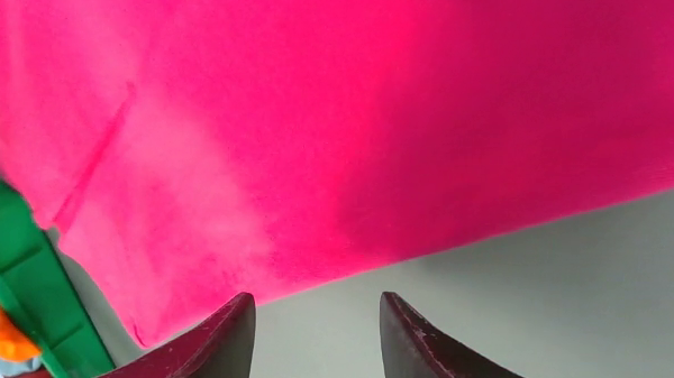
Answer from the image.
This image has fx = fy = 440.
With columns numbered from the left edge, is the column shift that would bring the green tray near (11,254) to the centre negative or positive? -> positive
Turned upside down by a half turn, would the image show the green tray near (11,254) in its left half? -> no
